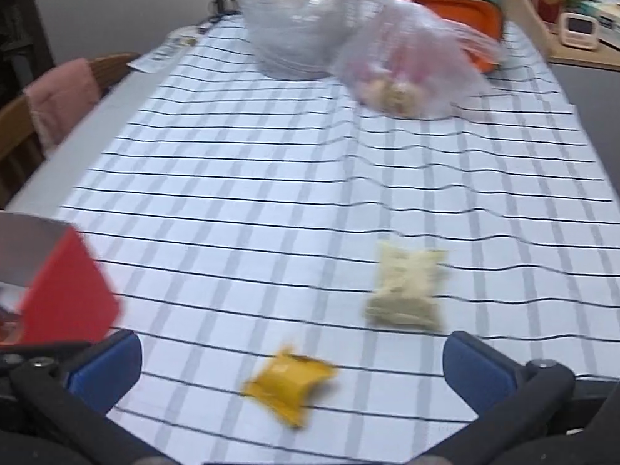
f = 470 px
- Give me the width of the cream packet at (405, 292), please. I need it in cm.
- roughly 5.1 cm
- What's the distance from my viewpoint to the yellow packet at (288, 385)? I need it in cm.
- roughly 32.3 cm
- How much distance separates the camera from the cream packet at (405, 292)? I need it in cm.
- roughly 35.4 cm
